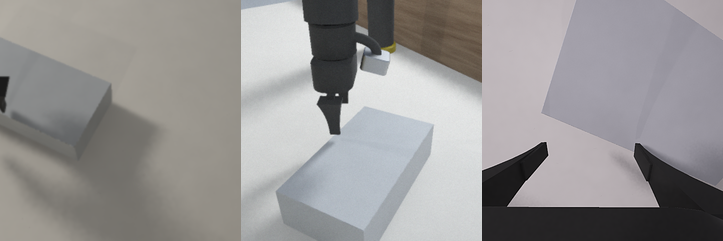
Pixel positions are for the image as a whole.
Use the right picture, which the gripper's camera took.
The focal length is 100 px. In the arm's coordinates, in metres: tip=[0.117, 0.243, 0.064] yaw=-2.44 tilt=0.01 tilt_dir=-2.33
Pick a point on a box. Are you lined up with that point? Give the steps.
Box: at (643, 82)
Where the gripper would land: (595, 126)
Error right in the picture ≈ 0.050 m
Error up in the picture ≈ 0.067 m
Picture right, in the arm's axes = (cos(yaw), sin(yaw)) = (cos(-2.44), sin(-2.44)) = (-0.764, -0.645)
Picture up, in the arm's axes = (-sin(yaw), cos(yaw)) = (0.645, -0.764)
Move = error right × picture right + error up × picture up = 0.050 × (-0.764, -0.645) + 0.067 × (0.645, -0.764) = (0.005, -0.083) m
Target = tip + move = (0.117, 0.243) + (0.005, -0.083) = (0.122, 0.160) m
Length of the move = √(0.005² + (-0.083)²) = 0.083 m
Lined up (within 0.02 m)? 0.083 ≥ 0.02, so no
